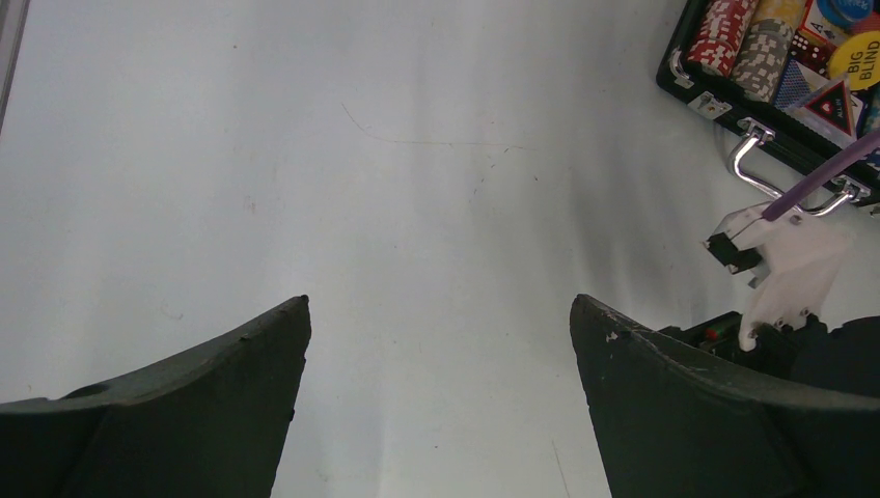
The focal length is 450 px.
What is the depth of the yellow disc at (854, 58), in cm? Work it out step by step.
Real size ≈ 4.6 cm
Edge pixels: (854, 36), (854, 89)
Size in pixels = 89 - 36 = 53 px
Depth = focal length · real size / size in pixels = 450 · 4.6 / 53 = 39.1 cm
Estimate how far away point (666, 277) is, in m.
0.385
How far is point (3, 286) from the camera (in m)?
0.295
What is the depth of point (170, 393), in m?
0.074
